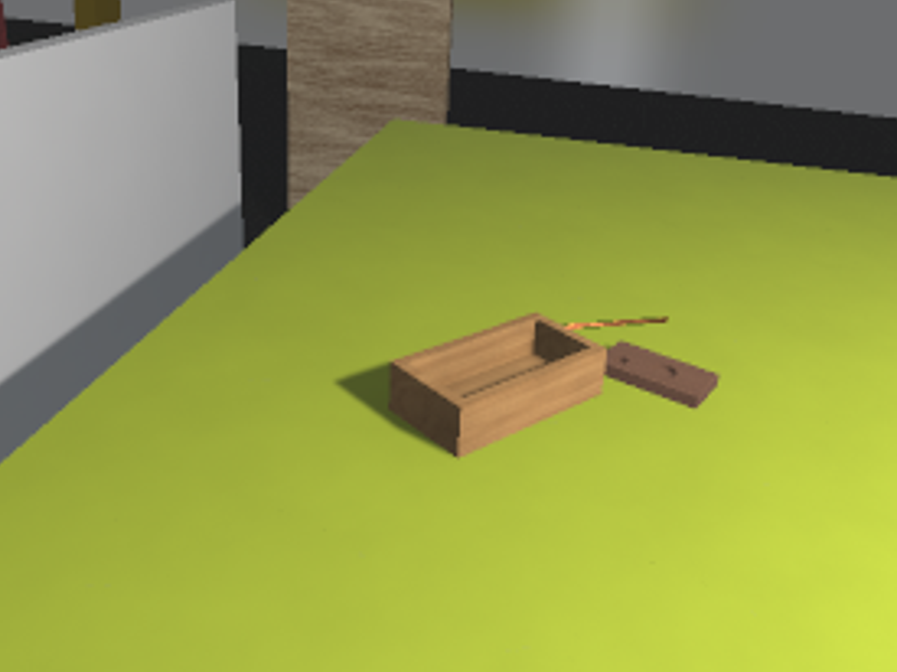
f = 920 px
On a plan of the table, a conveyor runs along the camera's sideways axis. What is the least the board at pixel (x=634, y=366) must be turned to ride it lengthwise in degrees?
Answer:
37
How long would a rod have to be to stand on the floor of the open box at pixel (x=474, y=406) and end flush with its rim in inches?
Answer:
1
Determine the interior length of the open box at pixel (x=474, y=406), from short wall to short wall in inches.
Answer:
4
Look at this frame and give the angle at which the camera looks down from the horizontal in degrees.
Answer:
27
